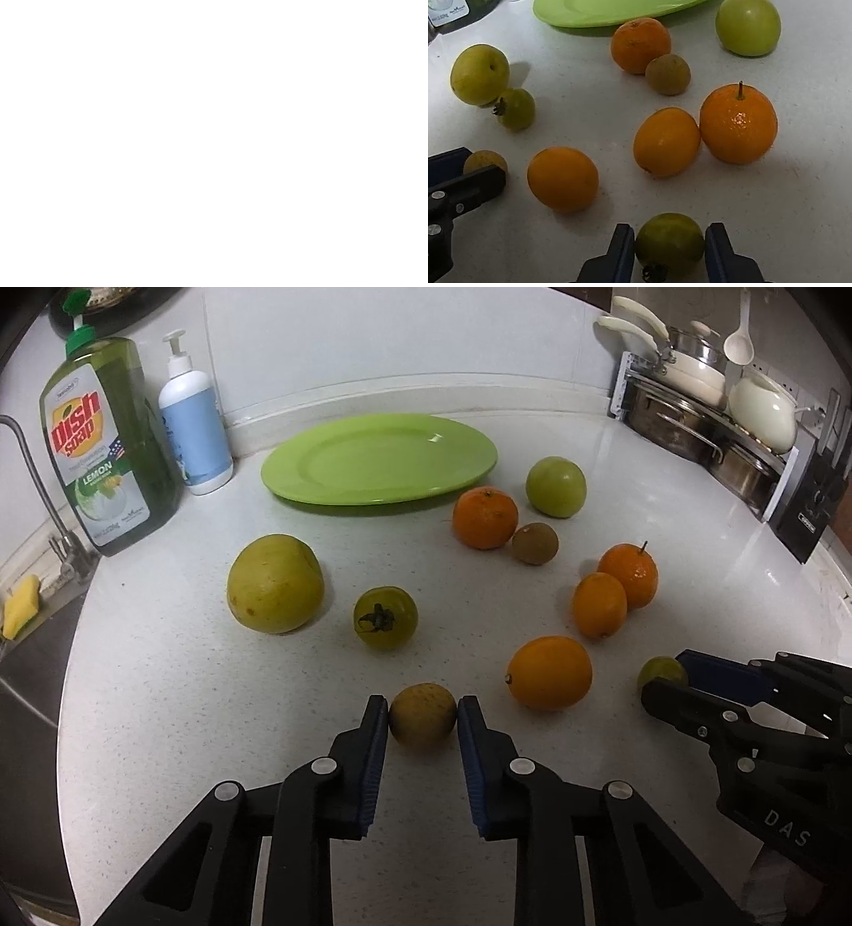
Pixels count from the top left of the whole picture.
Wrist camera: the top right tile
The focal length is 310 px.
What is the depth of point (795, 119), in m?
0.179
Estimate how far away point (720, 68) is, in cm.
21.5
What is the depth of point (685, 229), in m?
0.119
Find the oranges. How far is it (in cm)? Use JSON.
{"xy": [562, 178], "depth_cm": 13.7}
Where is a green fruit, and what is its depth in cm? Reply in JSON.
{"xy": [670, 249], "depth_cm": 11.5}
